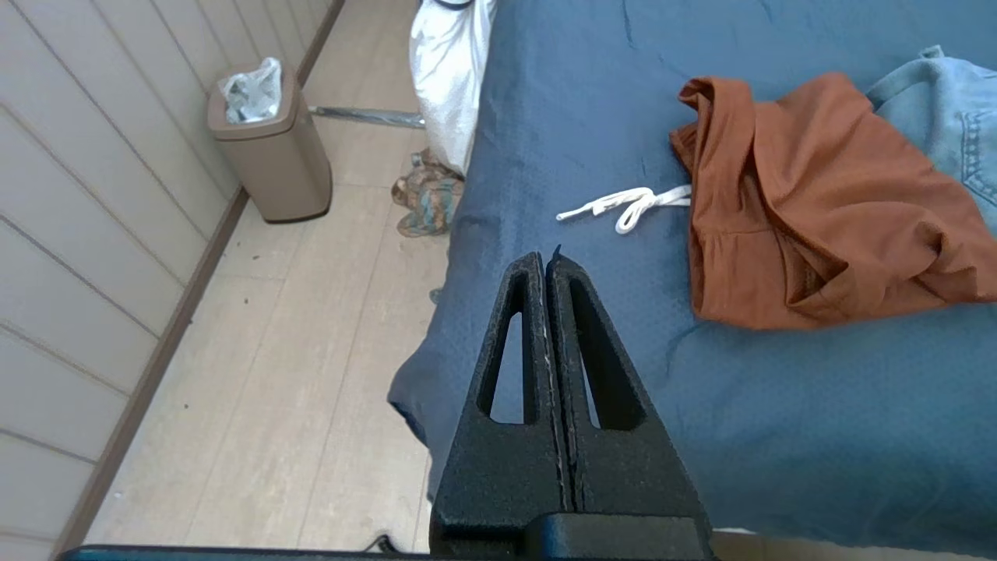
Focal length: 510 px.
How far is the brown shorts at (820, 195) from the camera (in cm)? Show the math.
True span ≈ 25.1 cm
Edges: (690, 212), (952, 178)
Span in the image = √((952 - 690)² + (212 - 178)²) = 264 px
Distance from the camera = focal length × true span / span in the image = 510 × 25.1 / 264 = 48.5 cm
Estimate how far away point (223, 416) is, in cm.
104.9
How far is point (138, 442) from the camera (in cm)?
103.7
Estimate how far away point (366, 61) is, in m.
1.604
